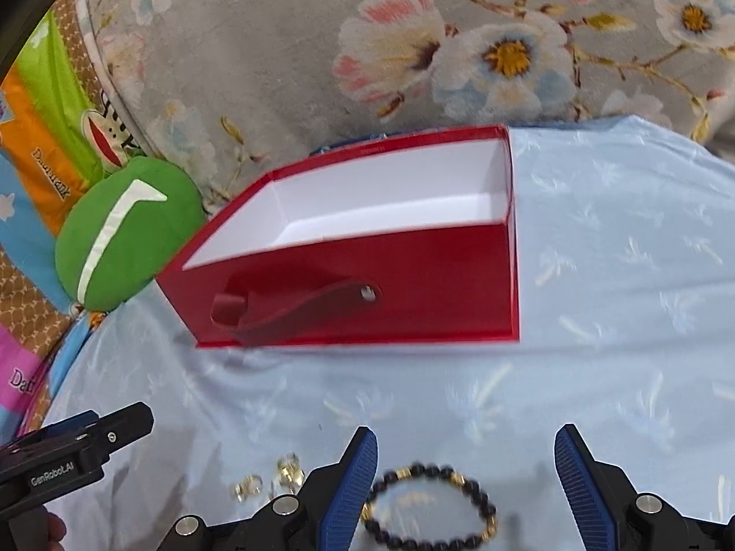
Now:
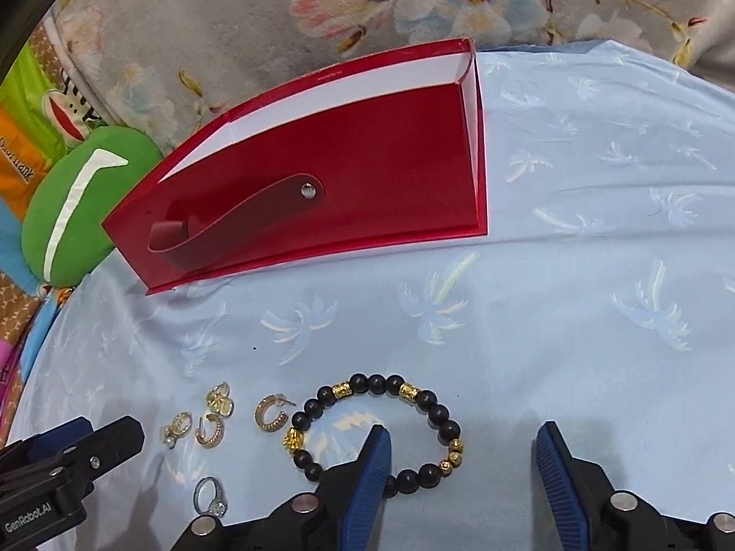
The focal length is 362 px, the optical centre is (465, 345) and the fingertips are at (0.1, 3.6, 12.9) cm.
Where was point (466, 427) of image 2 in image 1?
[500, 508]
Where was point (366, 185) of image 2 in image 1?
[419, 294]
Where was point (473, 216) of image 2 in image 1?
[508, 323]
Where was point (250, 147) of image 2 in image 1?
[316, 250]
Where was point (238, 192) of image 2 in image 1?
[301, 283]
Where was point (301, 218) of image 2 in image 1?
[358, 311]
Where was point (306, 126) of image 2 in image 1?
[369, 241]
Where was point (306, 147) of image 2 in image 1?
[368, 255]
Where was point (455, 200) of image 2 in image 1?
[494, 309]
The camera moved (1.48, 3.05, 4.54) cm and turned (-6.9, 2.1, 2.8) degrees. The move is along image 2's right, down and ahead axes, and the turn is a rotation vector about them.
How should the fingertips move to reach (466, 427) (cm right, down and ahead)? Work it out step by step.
In image 1: (500, 508)
Lens distortion: too large to triangulate
Depth ≈ 13.4 cm
Right of the camera = (x - centre x) × depth / focal length = (466 - 465) × 13.4 / 362 = 0.0 cm
Down from the camera = (y - centre y) × depth / focal length = (427 - 345) × 13.4 / 362 = 3.0 cm
Offset = (right, down, depth) - fingertips = (0.0, 3.0, 13.4) - (0.1, 3.6, 12.9) = (-0.1, -0.6, 0.5) cm
Would closing now pinch that exact spot? maybe
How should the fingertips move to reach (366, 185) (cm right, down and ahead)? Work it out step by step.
In image 1: (419, 294)
Lens distortion: too large to triangulate
Depth ≈ 18.3 cm
Right of the camera ≈ -5.5 cm
Down from the camera ≈ -8.9 cm
Offset = (right, down, depth) - fingertips = (-5.5, -8.9, 18.3) - (0.1, 3.6, 12.9) = (-5.6, -12.5, 5.4) cm
Would closing now pinch that exact spot? no
